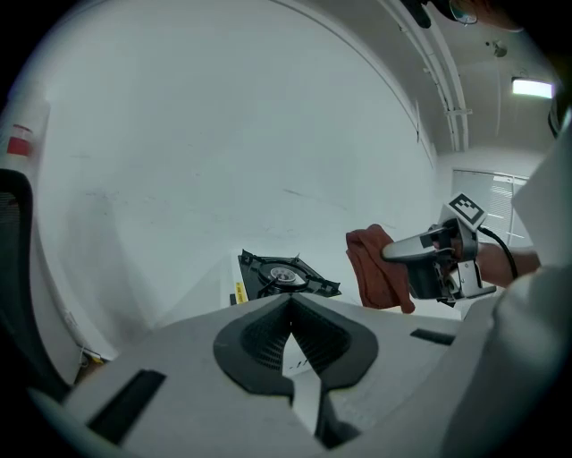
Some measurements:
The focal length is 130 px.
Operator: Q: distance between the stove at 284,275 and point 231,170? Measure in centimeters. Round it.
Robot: The distance is about 33 cm.
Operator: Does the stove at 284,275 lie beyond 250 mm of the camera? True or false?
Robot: True.
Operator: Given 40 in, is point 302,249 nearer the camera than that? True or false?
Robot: True.
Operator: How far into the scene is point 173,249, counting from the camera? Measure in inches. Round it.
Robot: Roughly 13 in.
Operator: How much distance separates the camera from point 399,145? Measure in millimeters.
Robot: About 736 mm from the camera.
